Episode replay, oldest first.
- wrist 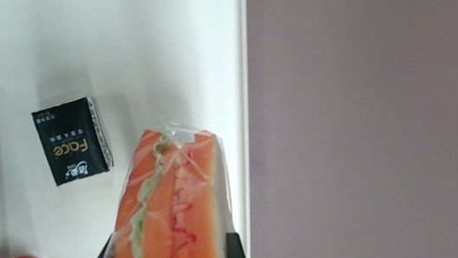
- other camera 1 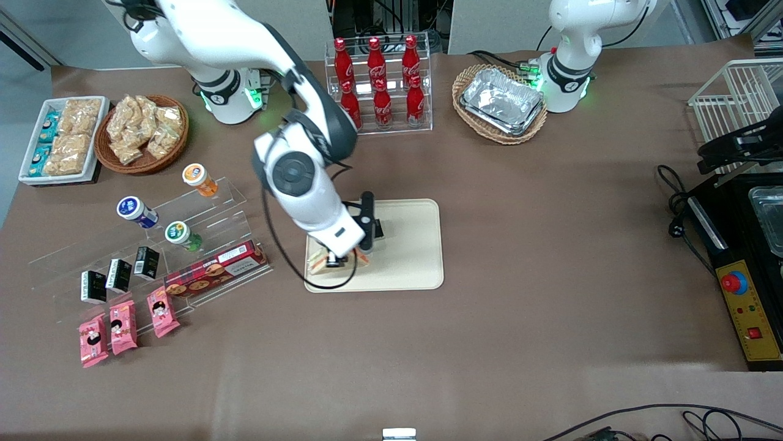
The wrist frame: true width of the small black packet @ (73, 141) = 6 centimeters
